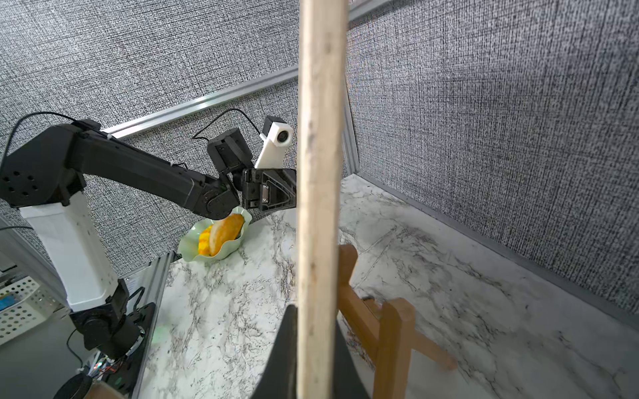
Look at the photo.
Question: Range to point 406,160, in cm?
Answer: about 62 cm

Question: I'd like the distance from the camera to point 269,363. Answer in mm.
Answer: about 65 mm

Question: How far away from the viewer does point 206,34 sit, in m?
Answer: about 0.62 m

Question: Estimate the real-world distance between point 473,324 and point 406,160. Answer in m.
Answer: about 0.39 m

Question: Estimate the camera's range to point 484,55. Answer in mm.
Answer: about 361 mm

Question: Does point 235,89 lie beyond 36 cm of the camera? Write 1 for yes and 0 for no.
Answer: 1

